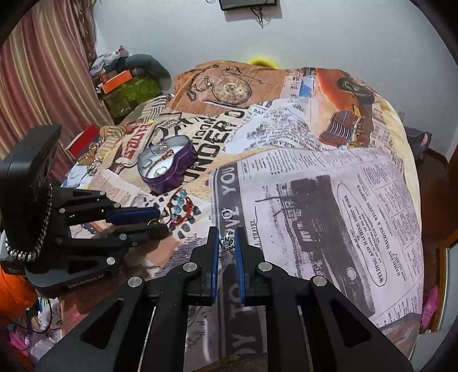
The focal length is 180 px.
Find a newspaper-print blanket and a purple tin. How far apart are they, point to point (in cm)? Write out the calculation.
Newspaper-print blanket: at (307, 156), depth ≈ 21.6 cm
Purple tin: at (163, 176), depth ≈ 23.1 cm
Difference across the image ≈ 19.7 cm
Depth difference = 23.1 - 21.6 = 1.5 cm
Distance = sqrt(difference across the image^2 + depth difference^2) = sqrt(19.7^2 + 1.5^2) = 19.8 cm
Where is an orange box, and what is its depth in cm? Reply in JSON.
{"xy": [124, 76], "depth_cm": 111.2}
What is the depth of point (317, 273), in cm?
12.4
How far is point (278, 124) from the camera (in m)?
0.283
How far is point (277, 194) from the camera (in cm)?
18.5
